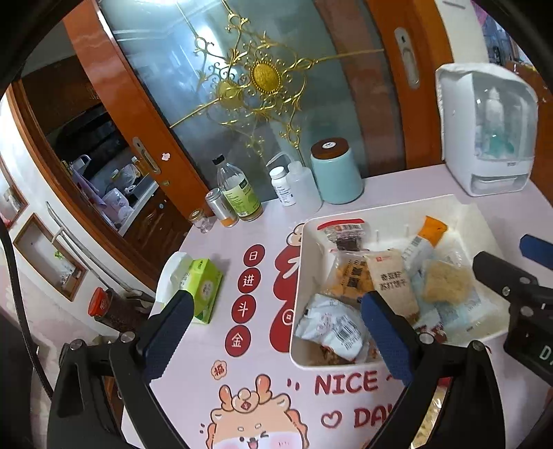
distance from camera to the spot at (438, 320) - 211 mm.
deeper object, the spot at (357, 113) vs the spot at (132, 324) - The spot at (132, 324).
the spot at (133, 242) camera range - 1144 mm.
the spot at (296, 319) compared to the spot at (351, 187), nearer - The spot at (296, 319).
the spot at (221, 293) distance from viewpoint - 452 mm.
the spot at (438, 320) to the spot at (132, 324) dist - 1564 mm.
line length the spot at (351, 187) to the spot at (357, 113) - 203 mm.
